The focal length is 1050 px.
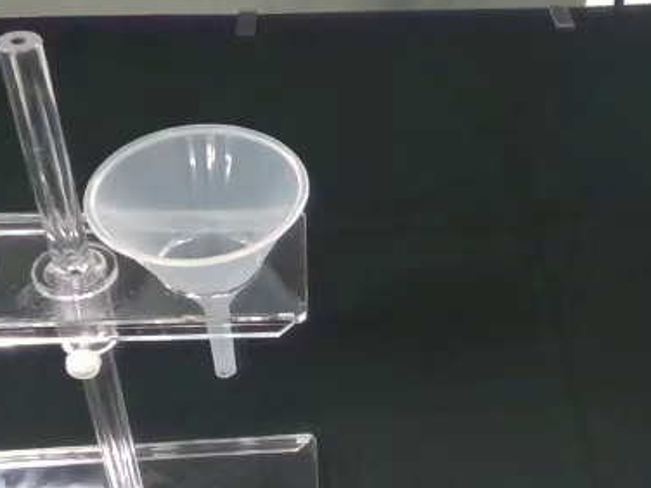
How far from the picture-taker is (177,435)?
24.35 inches

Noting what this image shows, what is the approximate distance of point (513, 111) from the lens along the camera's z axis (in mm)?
880

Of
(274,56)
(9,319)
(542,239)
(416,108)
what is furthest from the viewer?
(274,56)

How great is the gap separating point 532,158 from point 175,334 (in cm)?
46.5

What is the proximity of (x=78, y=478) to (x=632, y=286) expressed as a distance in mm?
377

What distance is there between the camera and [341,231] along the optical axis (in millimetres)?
763

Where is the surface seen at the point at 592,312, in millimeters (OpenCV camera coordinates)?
(177, 45, 689)

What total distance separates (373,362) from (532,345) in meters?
0.10

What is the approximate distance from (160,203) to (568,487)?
28.3 cm

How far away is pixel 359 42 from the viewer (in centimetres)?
97.3

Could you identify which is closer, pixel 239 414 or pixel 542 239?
pixel 239 414

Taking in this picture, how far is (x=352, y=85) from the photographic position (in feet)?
3.00

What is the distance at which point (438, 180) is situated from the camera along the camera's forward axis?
2.647 feet

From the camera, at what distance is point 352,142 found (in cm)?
85.0

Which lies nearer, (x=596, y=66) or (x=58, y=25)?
(x=596, y=66)

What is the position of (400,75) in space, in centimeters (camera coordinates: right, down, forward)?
(6.6, -14.8, 92.9)

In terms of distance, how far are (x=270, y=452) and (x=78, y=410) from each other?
0.12 m

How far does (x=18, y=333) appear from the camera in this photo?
0.43 meters

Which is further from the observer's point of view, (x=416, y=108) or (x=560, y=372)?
(x=416, y=108)

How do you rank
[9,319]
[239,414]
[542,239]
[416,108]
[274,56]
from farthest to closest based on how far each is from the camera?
[274,56], [416,108], [542,239], [239,414], [9,319]

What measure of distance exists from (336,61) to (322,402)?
40.7 centimetres

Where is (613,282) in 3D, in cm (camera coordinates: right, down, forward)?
(19.7, 2.7, 71.1)

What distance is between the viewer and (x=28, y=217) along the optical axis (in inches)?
18.76
